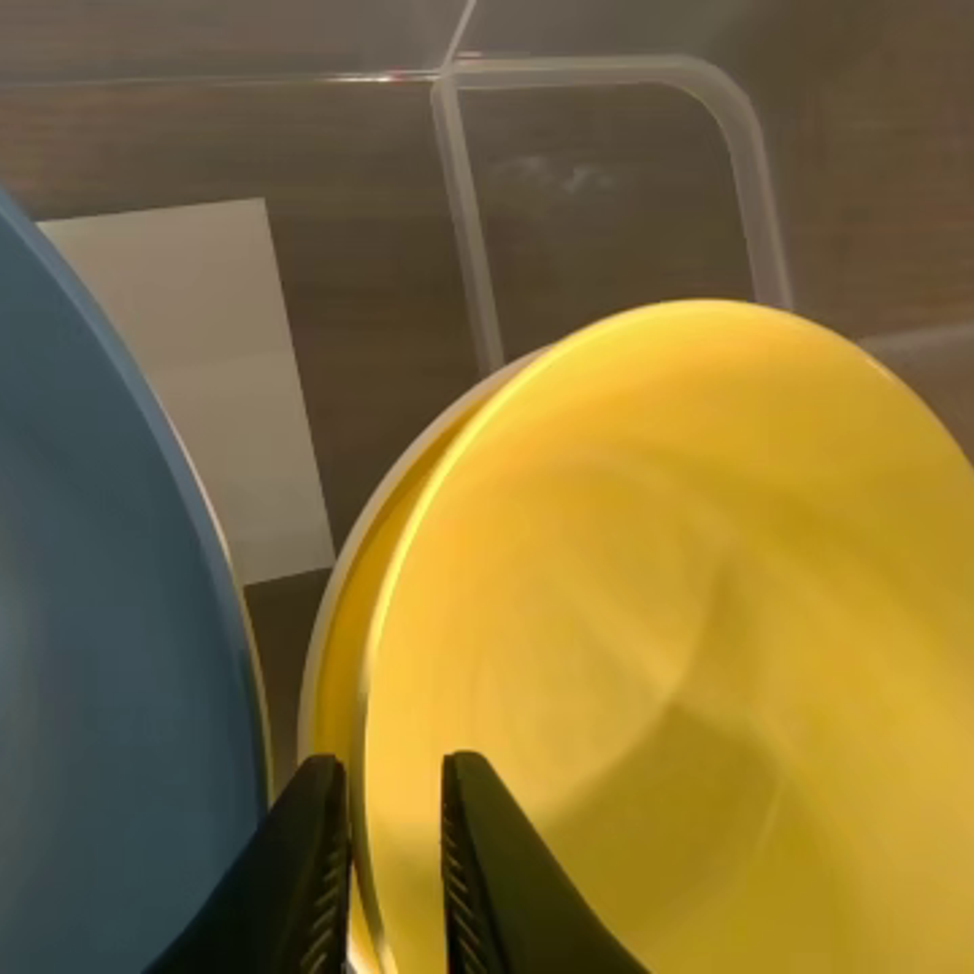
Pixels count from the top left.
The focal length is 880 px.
| the yellow bowl near (680,604) lateral side | Right |
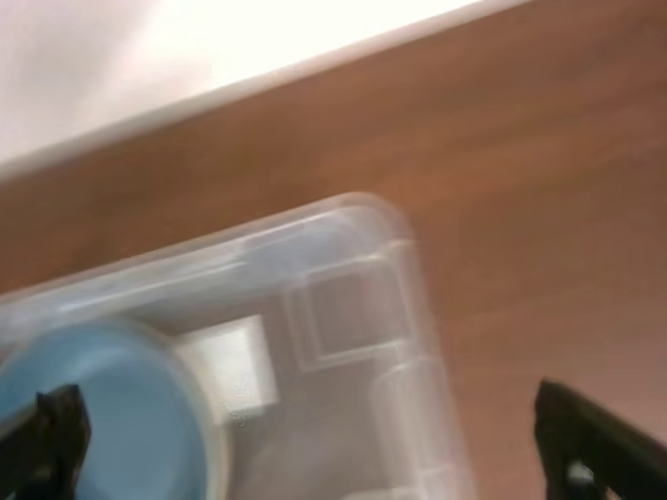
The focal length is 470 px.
| the container near (283,300) lateral side | Left |
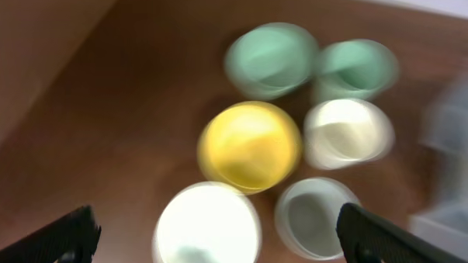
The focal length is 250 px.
| the yellow bowl near (249,148) lateral side | Right |
